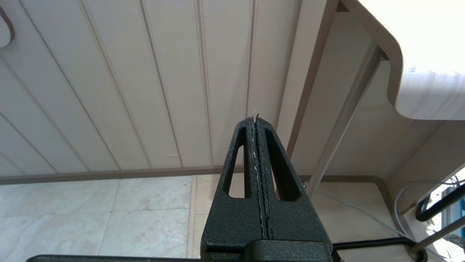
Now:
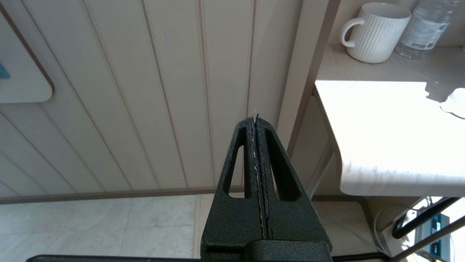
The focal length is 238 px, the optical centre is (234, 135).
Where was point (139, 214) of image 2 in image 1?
[127, 196]
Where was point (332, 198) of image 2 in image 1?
[343, 178]
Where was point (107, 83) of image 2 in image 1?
[80, 24]
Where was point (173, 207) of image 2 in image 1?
[166, 189]
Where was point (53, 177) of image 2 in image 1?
[28, 153]
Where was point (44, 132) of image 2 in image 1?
[10, 93]
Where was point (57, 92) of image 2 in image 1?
[19, 36]
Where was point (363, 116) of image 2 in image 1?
[419, 14]
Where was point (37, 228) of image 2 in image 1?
[11, 212]
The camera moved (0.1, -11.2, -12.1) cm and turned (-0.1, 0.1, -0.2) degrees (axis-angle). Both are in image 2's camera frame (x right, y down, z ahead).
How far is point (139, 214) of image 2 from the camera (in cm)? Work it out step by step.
In image 1: (127, 196)
Lens distortion: small
With the camera's turn undone = (127, 196) rotated by (0.1, -0.1, 0.2) degrees = (126, 195)
Shift in y = 195 − 214 = -19 px
Pixels from centre = 195 − 135 = 60 px
Depth = (focal length × move down − pixels from centre × move ahead) / shift = (238 × (-11.2) − 60 × (-12.1)) / (-19) = (-2665.6 − (-726)) / (-19) = -1939.6 / (-19) = 102.1 cm
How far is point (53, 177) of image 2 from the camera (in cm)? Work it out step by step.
In image 1: (28, 153)
Lens distortion: small
With the camera's turn undone = (28, 153) rotated by (0.1, -0.1, 0.2) degrees = (27, 152)
Shift in x = 27 − 53 = -26 px
Pixels from centre = 27 − 234 = -207 px
Depth = (focal length × move right − pixels from centre × move ahead) / shift = (238 × 0.1 − (-207) × (-12.1)) / (-26) = (23.8 − 2504.7) / (-26) = -2480.9 / (-26) = 95.4 cm
